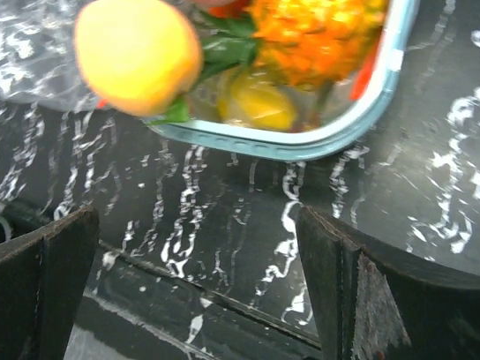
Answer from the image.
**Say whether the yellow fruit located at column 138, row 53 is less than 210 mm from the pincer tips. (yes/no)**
yes

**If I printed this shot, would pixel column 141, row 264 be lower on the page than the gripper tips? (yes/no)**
yes

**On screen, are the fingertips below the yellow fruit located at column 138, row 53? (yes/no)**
yes

